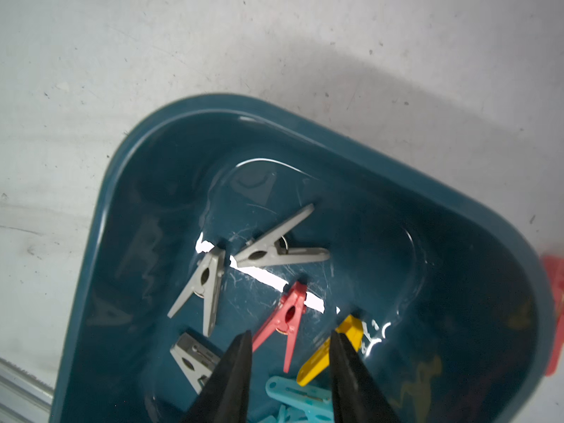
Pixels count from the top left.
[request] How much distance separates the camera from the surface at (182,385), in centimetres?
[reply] 18.2 cm
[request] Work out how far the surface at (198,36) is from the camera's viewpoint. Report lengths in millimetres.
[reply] 135 mm
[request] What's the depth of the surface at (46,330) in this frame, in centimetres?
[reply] 19.5 cm
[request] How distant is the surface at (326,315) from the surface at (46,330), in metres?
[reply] 0.221 m
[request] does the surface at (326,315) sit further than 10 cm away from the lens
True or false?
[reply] True
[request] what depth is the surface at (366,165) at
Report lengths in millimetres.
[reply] 72 mm
